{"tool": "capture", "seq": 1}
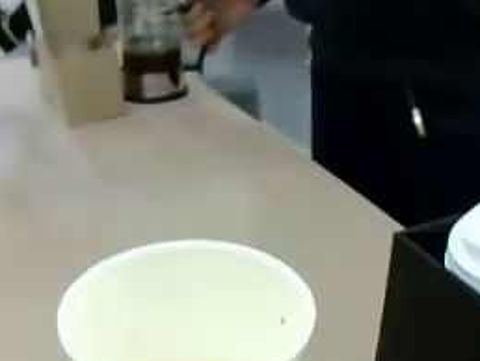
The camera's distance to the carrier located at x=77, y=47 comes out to 924 millimeters.
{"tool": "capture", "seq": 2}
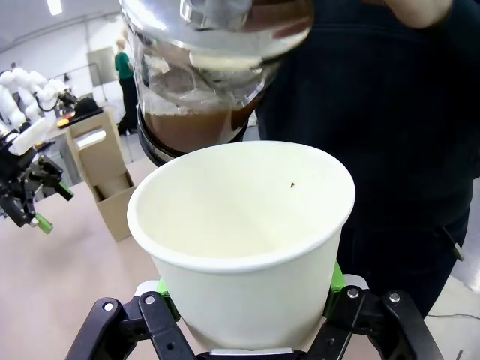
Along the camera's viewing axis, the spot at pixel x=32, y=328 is 301 millimeters out.
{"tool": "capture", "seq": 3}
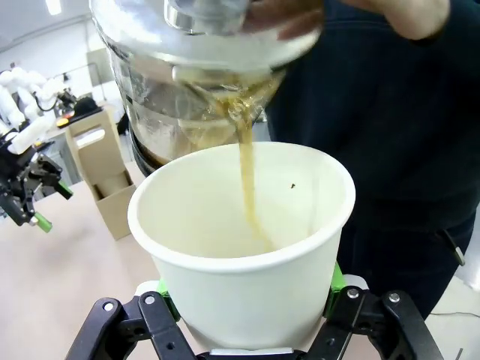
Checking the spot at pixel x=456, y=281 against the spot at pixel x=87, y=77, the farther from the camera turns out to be the spot at pixel x=87, y=77.
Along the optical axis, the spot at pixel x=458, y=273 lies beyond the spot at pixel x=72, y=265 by 696 millimeters.
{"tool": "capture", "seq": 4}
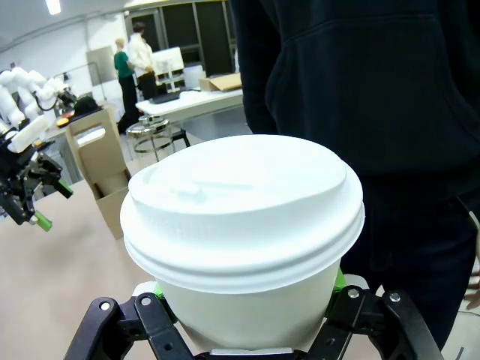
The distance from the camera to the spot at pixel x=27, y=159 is 363 millimeters.
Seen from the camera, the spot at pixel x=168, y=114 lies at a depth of 1436 millimeters.
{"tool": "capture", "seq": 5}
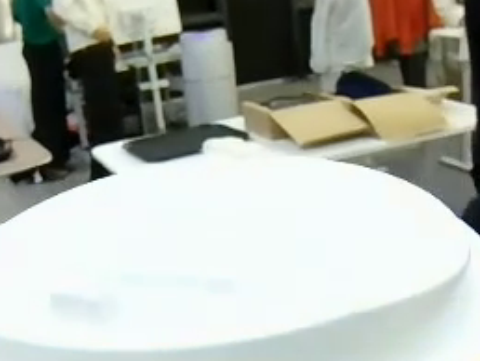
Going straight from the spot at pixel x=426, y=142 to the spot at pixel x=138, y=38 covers 3479 millimeters.
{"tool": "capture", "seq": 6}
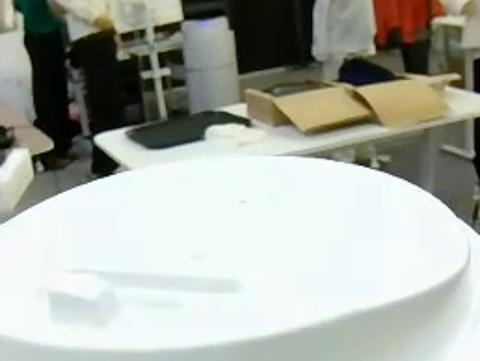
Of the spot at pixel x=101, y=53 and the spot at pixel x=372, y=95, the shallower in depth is the spot at pixel x=372, y=95.
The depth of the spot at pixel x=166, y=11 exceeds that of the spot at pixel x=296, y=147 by 3303 millimeters.
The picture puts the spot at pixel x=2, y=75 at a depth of 5930 millimeters.
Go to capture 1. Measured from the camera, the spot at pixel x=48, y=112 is 915 millimeters away.
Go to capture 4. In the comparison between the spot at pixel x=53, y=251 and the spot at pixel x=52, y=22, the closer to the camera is the spot at pixel x=53, y=251.
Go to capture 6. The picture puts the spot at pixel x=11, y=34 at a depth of 6014 millimeters.
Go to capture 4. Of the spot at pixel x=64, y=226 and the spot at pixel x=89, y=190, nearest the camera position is the spot at pixel x=64, y=226.
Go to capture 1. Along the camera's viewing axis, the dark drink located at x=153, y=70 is 931 millimeters out.
